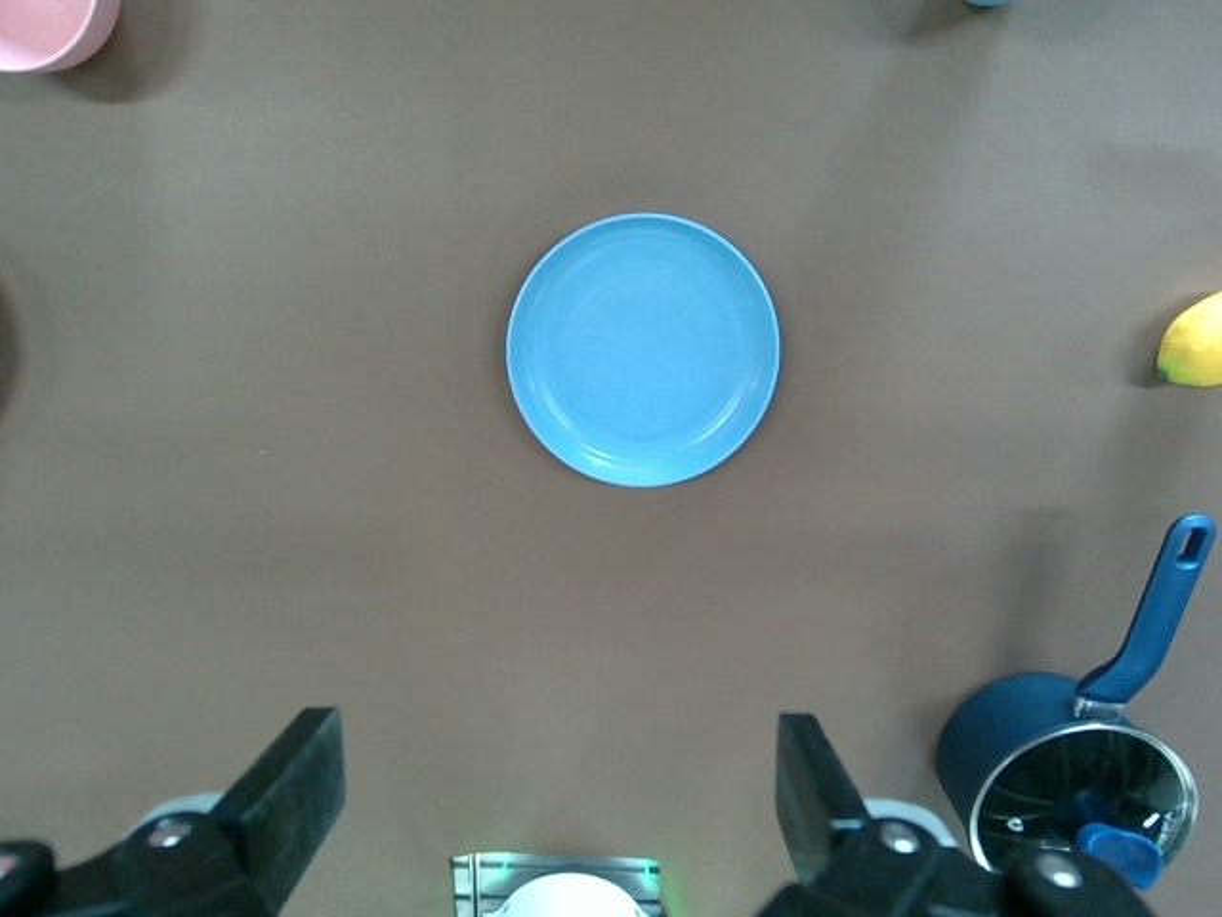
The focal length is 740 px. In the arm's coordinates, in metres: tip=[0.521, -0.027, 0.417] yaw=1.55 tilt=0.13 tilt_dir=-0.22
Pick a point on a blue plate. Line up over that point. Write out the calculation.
Blue plate: at (642, 348)
Spot straight below the gripper: (610, 406)
Offset right in the image ≈ 0.024 m
Offset up in the image ≈ 0.044 m
Image right, in the arm's axes = (cos(yaw), sin(yaw)) = (cos(1.55), sin(1.55)) = (0.021, 1.000)
Image up, in the arm's axes = (-sin(yaw), cos(yaw)) = (-1.000, 0.021)
Move = offset right × image right + offset up × image up = 0.024 × (0.021, 1.000) + 0.044 × (-1.000, 0.021) = (-0.043, 0.025) m
Target = tip + move = (0.521, -0.027) + (-0.043, 0.025) = (0.478, -0.002) m
Distance to move = √((-0.043)² + 0.025²) = 0.050 m
Lined up before the move (within 0.02 m)? 0.050 ≥ 0.02, so no
